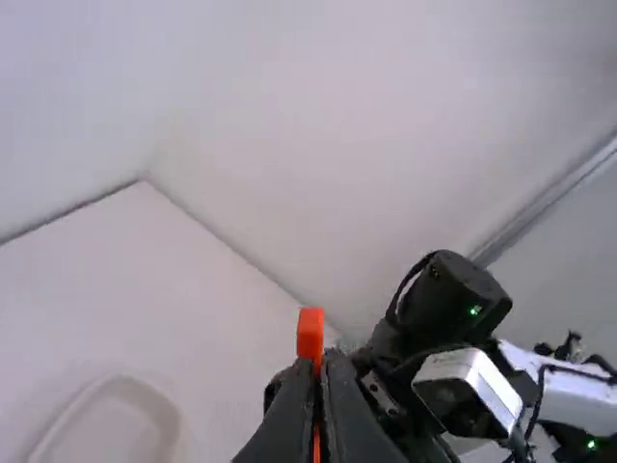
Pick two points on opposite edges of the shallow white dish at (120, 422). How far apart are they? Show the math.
Physical size ≈ 15.2 cm
Edge pixels: (58, 418), (179, 418)
Size in pixels = 179 - 58 = 121 px
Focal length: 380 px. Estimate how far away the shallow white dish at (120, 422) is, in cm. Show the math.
Distance from the camera = focal length * physical size / size in pixels = 380 * 15.2 / 121 = 47.7 cm
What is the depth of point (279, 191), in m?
0.960
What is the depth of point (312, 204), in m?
0.962
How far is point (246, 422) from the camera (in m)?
0.658
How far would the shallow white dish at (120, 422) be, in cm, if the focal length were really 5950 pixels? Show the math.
Distance from the camera = focal length * physical size / size in pixels = 5950 * 15.2 / 121 = 747.4 cm
